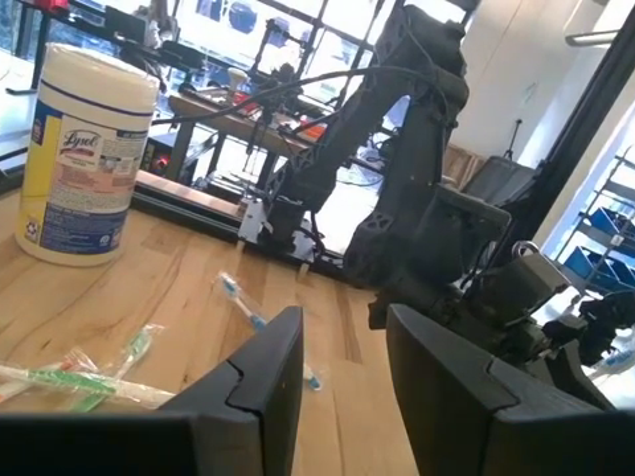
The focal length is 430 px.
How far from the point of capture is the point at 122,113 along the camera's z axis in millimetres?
408

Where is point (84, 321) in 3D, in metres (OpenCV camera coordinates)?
(-0.216, 0.077, 0.389)

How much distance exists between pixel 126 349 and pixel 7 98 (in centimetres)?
403.8

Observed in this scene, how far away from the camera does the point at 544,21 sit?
4.10 metres

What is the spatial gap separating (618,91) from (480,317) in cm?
49.4

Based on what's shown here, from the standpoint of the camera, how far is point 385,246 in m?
0.40

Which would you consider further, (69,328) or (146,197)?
(146,197)

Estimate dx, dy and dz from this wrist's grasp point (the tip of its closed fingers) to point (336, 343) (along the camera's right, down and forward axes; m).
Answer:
(0.015, 0.110, 0.420)

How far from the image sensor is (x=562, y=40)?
4.12 metres

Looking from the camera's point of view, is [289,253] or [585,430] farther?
[289,253]

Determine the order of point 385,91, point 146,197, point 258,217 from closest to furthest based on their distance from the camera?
point 385,91, point 146,197, point 258,217

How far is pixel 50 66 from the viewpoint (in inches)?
15.25

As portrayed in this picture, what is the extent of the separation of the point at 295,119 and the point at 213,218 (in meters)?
1.51

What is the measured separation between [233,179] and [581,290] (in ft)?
11.08

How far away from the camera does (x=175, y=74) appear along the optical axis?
11.253 ft

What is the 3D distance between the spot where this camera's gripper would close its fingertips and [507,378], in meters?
0.05

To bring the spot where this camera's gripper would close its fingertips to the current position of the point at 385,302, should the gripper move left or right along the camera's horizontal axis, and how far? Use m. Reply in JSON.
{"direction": "right", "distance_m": 0.053}

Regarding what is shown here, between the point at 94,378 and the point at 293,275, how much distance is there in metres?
0.36

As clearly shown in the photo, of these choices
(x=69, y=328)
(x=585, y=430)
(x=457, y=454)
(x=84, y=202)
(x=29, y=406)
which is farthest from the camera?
(x=84, y=202)

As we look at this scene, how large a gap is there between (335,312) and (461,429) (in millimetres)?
538

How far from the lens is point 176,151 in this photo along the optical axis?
6.424 ft

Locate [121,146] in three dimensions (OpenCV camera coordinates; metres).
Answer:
(-0.196, -0.092, 0.422)

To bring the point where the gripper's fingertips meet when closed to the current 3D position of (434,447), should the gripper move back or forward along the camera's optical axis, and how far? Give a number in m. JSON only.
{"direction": "back", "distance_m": 0.031}

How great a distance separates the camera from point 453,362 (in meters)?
0.07

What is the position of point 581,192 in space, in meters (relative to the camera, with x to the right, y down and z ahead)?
(2.597, -0.450, 4.230)

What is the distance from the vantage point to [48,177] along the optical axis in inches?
16.29
